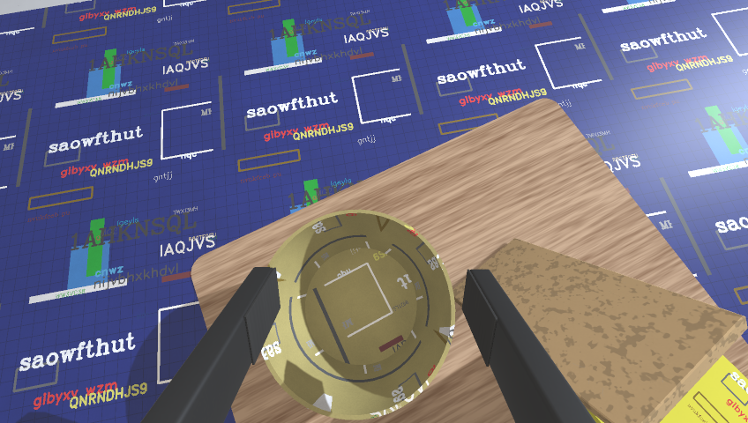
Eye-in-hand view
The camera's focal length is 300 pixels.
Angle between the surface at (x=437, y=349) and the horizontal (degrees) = 79
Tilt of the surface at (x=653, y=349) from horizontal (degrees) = 57
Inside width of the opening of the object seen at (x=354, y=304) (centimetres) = 10
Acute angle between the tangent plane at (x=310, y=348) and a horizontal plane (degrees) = 71
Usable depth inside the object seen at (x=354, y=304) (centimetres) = 5
